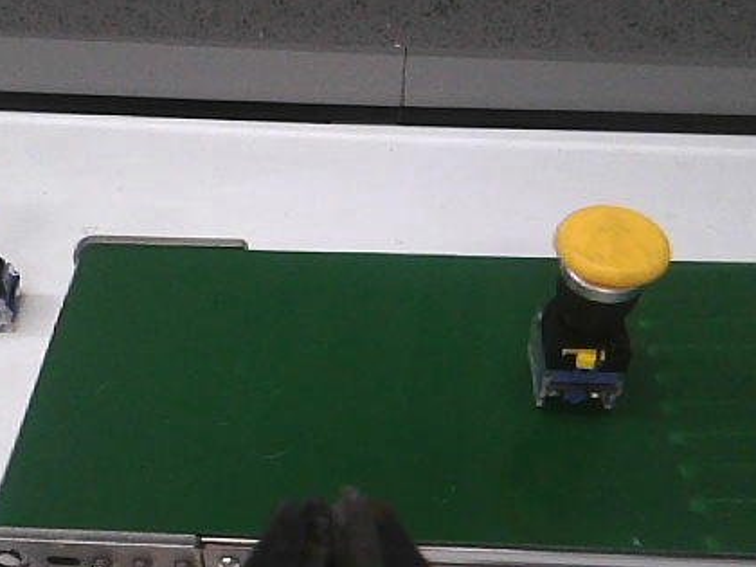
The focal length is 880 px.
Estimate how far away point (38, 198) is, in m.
0.536
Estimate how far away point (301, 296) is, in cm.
38.7
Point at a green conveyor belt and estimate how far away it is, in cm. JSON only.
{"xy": [216, 386], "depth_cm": 35.3}
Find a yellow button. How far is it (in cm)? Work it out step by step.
Location: (612, 247)
Edges: (557, 247), (668, 247)
Size in pixels = 668 - 557 = 111 px
True size ~ 3.8 cm
Depth = focal length * true size / size in pixels = 880 * 3.8 / 111 = 30.1 cm
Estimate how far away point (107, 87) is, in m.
0.586
